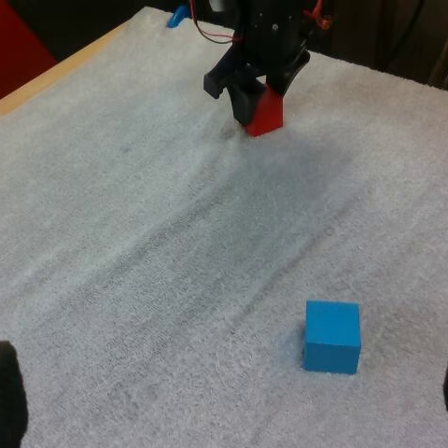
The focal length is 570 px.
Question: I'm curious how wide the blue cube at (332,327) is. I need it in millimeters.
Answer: approximately 39 millimeters

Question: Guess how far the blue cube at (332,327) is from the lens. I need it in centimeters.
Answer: approximately 42.2 centimeters

